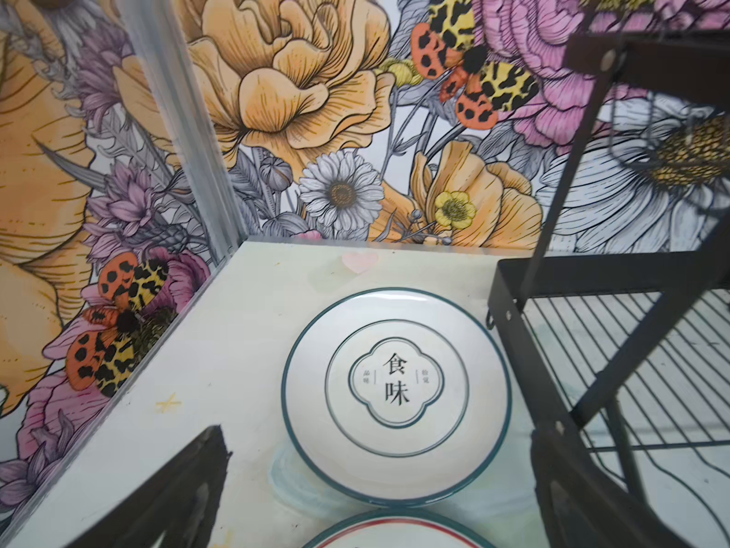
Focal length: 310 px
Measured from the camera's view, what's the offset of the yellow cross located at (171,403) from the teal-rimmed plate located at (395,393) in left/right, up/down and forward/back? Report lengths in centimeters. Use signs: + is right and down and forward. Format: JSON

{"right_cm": -21, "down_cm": 1, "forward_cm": 1}

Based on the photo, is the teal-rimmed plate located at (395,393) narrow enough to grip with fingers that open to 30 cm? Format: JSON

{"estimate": true}

